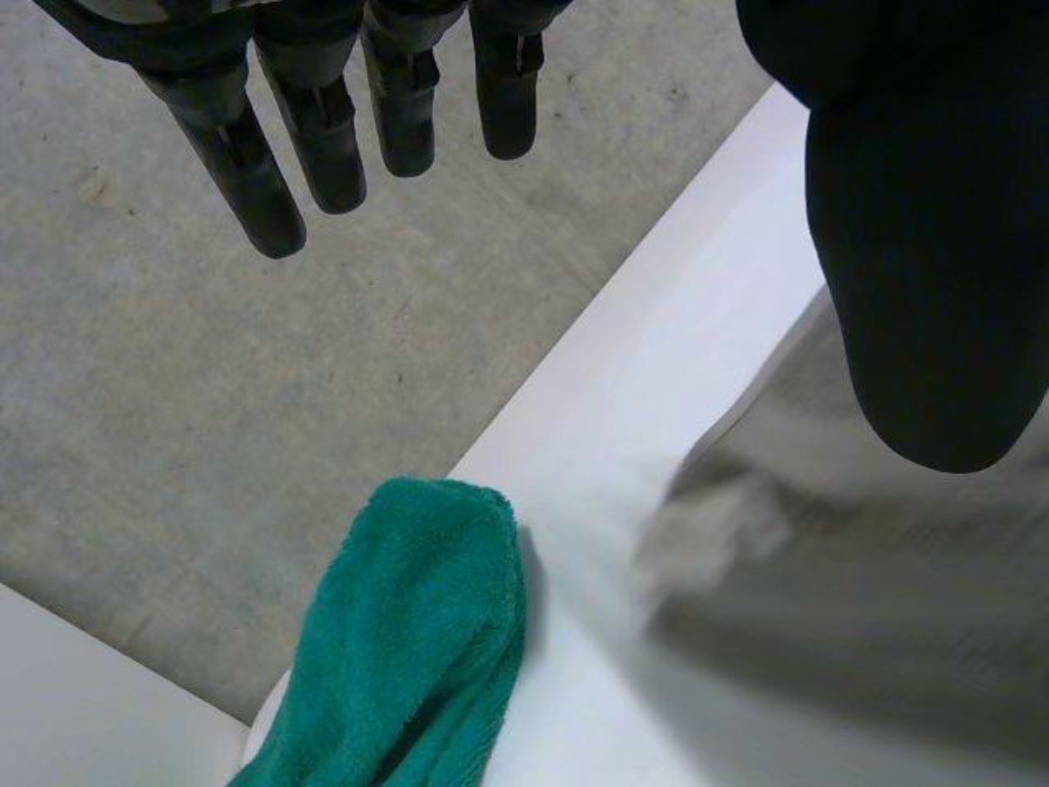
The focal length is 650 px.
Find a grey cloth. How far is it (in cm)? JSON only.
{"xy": [867, 605], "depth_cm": 19.6}
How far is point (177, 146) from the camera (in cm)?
56.6
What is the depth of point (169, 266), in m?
0.57
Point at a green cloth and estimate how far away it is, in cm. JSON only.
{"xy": [410, 640], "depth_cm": 27.8}
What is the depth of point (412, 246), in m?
0.63
